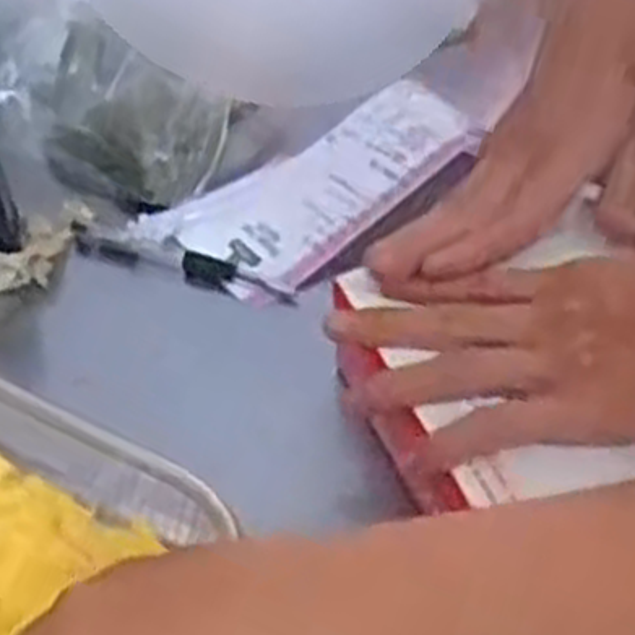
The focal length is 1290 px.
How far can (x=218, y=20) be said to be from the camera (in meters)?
1.01

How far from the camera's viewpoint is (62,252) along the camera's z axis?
0.68 meters

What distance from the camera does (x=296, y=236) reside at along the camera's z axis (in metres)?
0.69

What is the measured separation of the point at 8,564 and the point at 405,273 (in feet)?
0.68

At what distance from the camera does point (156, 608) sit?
38.3 centimetres

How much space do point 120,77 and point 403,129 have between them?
6.48 inches

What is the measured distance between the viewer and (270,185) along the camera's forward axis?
70.5 cm

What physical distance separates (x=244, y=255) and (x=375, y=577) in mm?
335

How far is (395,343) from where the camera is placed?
0.55m

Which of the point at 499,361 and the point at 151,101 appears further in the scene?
the point at 151,101

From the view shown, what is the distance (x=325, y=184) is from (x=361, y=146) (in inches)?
1.18

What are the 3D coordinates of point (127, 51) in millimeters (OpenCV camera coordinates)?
(-109, -153, 739)

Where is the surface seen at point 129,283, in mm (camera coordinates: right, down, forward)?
(-99, -18, 675)

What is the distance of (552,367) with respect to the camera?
51.8cm

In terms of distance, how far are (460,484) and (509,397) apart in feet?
0.14

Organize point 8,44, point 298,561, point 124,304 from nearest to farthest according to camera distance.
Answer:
point 298,561 < point 124,304 < point 8,44

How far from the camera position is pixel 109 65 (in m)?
0.74

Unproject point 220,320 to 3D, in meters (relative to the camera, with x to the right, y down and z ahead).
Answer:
(-0.050, 0.002, 0.660)

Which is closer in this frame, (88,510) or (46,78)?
(88,510)

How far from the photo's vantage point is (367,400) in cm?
54.3

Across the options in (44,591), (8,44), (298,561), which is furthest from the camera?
(8,44)

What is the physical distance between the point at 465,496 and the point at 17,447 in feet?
0.77
